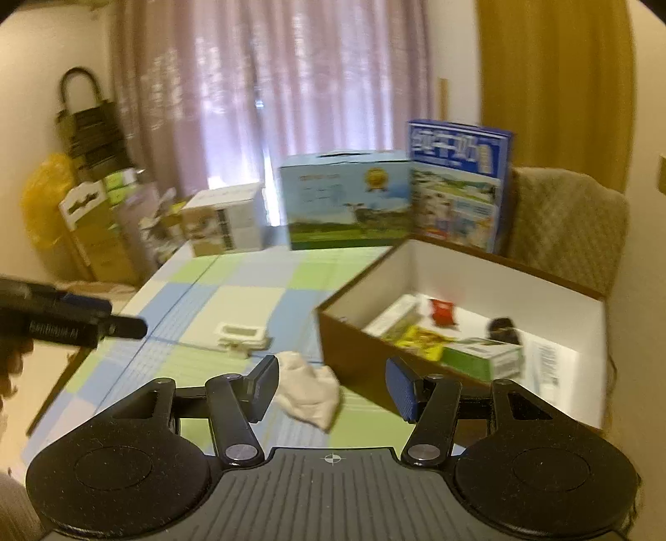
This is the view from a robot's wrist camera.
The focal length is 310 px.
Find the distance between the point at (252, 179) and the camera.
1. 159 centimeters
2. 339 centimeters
1. 159 centimeters
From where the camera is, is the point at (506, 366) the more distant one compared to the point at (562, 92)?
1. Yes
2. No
2. No
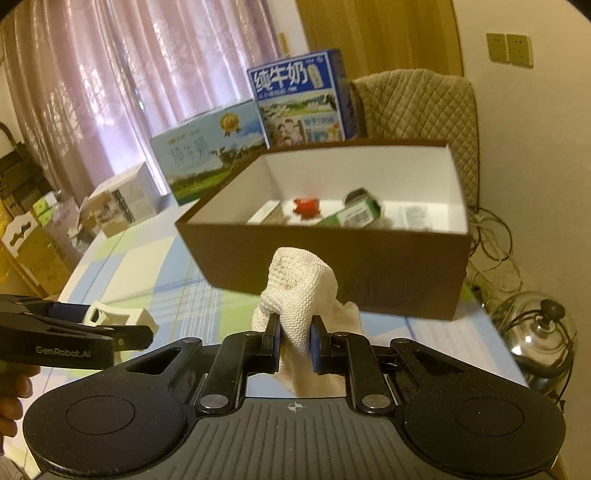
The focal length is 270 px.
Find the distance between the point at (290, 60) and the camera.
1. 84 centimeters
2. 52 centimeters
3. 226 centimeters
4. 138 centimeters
2. 52 centimeters
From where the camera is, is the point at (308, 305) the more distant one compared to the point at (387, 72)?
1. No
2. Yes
1. No
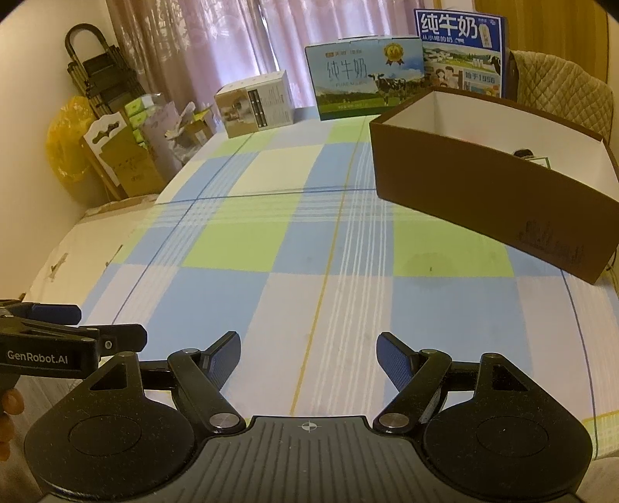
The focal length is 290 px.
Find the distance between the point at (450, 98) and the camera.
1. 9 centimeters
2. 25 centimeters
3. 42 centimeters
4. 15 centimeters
3. 42 centimeters
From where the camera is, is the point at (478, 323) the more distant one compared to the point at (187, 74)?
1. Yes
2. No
2. No
